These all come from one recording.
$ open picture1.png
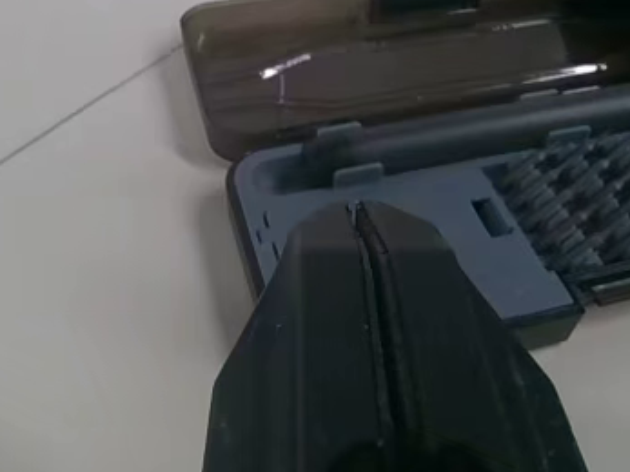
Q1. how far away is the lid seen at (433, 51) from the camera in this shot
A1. That's 273 mm.

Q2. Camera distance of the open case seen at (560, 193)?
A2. I'd estimate 212 mm.

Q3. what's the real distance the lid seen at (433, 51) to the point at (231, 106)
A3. Around 83 mm.

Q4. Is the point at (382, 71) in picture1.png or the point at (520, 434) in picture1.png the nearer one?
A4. Looks like the point at (520, 434) in picture1.png.

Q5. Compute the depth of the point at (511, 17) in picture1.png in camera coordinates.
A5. Around 289 mm.

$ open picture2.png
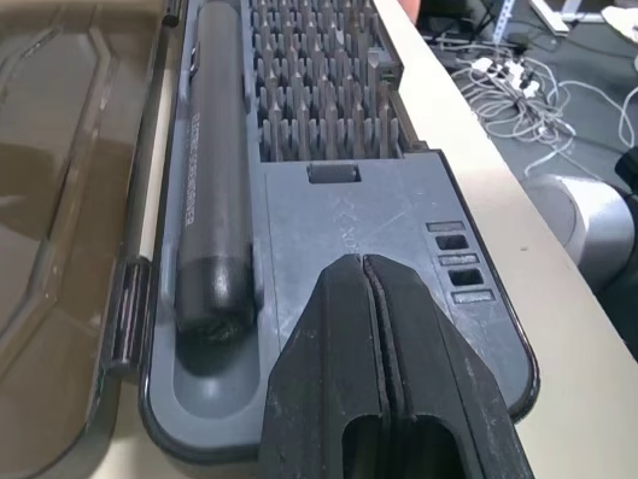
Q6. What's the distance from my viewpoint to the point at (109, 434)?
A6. It's 102 mm away.

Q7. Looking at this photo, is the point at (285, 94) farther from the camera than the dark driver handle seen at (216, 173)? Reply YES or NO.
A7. YES

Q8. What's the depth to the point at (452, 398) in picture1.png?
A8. About 62 mm.

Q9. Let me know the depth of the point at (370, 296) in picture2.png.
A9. Somewhere near 76 mm.

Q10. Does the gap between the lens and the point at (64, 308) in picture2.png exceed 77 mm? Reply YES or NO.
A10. YES

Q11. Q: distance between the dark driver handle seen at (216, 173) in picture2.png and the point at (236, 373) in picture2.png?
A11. approx 52 mm

